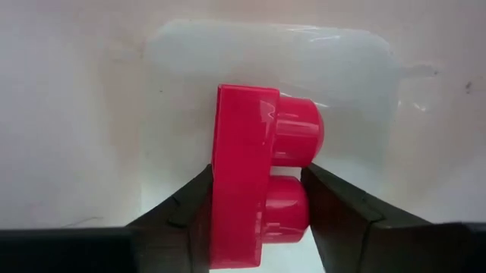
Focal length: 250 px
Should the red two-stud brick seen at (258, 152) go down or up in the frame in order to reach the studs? Down.
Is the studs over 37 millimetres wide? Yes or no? No.
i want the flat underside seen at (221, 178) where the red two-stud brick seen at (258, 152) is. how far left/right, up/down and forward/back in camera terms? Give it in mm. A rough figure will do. Right by 12 millimetres / up by 9 millimetres / forward by 1 millimetre.
